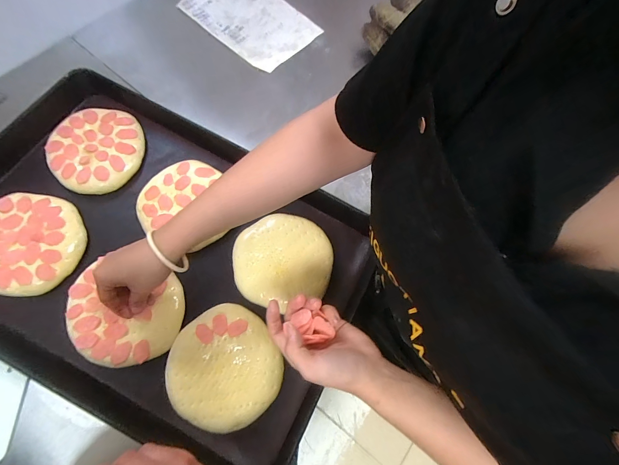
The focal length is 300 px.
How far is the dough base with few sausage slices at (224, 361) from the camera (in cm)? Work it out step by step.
Edge pixels: (225, 303), (225, 434)
Physical size ~ 17.8 cm
Size in pixels = 434 - 303 = 131 px
Distance = focal length * physical size / size in pixels = 300 * 17.8 / 131 = 40.8 cm
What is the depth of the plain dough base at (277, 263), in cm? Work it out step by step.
Edge pixels: (232, 263), (333, 263)
Physical size ~ 15.7 cm
Size in pixels = 333 - 232 = 101 px
Distance = focal length * physical size / size in pixels = 300 * 15.7 / 101 = 46.6 cm
